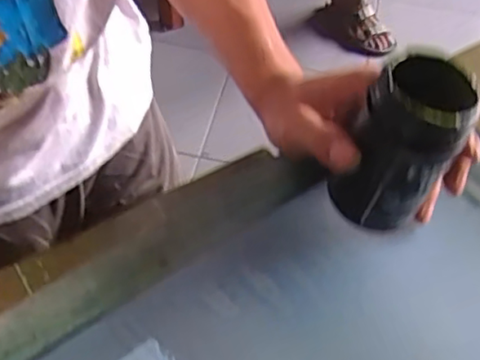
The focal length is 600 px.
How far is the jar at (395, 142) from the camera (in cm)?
34.0
